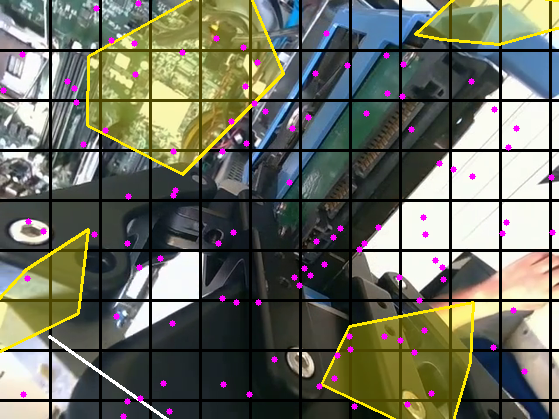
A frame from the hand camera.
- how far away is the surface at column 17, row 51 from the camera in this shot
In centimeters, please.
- About 37.2 cm
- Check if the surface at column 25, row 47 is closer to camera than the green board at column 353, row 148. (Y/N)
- N
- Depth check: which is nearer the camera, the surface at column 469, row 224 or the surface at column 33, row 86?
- The surface at column 33, row 86
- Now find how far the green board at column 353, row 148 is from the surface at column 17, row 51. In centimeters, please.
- About 43.3 cm
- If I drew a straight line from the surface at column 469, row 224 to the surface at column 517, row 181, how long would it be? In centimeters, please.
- About 8.4 cm
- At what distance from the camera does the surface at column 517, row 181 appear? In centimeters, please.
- About 46.0 cm
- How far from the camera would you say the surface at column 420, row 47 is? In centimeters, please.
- About 9.6 cm
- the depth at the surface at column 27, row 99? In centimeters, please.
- About 39.7 cm
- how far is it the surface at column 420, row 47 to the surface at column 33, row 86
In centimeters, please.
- About 44.3 cm
